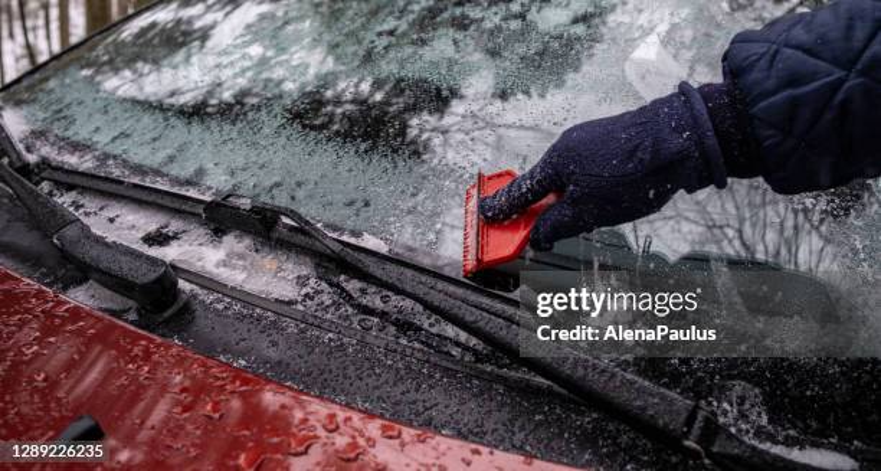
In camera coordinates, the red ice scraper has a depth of 0.626m.
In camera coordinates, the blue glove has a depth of 0.603m.
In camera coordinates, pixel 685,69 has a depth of 0.717m.
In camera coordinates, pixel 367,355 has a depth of 0.564m.
